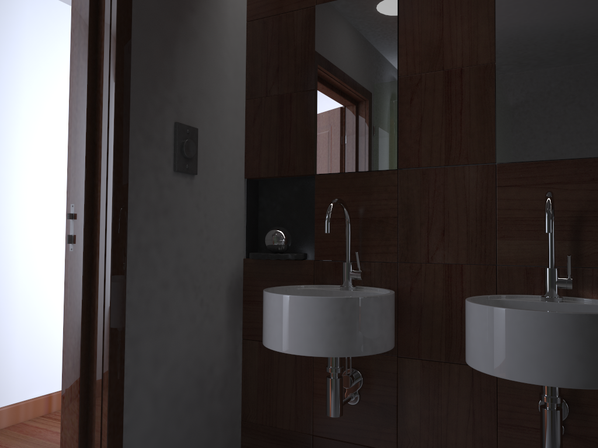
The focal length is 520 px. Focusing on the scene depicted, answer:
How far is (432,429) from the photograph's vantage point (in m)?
1.68

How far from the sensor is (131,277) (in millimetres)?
1533

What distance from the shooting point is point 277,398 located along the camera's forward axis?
1956 mm

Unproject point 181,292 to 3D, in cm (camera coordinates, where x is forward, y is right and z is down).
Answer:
(173, -39, 23)

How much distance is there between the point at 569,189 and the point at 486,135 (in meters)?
0.29

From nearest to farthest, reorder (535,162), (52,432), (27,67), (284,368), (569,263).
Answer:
1. (569,263)
2. (535,162)
3. (284,368)
4. (52,432)
5. (27,67)

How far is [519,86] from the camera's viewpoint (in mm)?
1591

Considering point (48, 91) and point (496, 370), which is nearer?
point (496, 370)

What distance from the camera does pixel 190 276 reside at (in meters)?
1.77

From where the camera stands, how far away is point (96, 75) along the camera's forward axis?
1.52 metres

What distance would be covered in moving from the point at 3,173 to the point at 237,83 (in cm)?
161

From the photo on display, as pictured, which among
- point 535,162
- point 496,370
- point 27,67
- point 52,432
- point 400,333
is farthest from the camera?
point 27,67

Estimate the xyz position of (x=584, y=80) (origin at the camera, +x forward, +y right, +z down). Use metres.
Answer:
(1.51, 0.83, -0.42)

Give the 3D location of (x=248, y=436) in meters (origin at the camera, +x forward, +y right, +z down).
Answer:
(2.01, -0.20, 0.83)

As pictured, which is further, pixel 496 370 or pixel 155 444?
pixel 155 444

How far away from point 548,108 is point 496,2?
1.25 ft

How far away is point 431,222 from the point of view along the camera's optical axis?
5.60ft

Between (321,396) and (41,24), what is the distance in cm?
266

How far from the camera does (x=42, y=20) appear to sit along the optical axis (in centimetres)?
304

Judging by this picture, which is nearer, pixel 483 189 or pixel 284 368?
pixel 483 189

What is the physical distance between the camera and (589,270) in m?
1.49

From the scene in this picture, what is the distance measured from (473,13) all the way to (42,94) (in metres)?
2.48

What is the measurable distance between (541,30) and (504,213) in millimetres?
564
